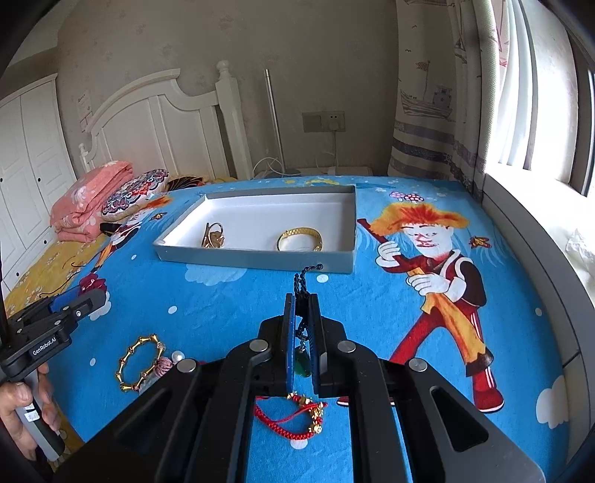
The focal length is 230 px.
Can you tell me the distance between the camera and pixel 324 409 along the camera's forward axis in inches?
5.67

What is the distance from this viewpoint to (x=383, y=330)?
0.193m

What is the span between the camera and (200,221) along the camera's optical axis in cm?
40.1

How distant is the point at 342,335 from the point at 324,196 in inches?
12.63

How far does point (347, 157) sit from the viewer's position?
93.1 centimetres

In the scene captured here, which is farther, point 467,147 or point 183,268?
point 467,147

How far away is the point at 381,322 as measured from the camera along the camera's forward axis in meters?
0.200

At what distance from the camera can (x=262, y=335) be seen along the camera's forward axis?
0.291ft

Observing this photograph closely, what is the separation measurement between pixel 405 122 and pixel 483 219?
40.2 centimetres

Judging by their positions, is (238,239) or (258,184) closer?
(238,239)

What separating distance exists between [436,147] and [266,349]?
672 millimetres

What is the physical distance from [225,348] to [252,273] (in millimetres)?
104

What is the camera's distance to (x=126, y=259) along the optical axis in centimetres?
34.6

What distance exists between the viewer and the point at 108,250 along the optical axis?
0.387 m

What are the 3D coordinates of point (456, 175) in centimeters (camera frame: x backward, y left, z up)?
(-44.7, -38.7, 17.2)

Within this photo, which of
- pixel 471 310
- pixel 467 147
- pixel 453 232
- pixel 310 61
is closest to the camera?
pixel 471 310

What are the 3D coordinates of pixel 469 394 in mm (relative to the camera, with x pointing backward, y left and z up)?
(-121, -143, -124)
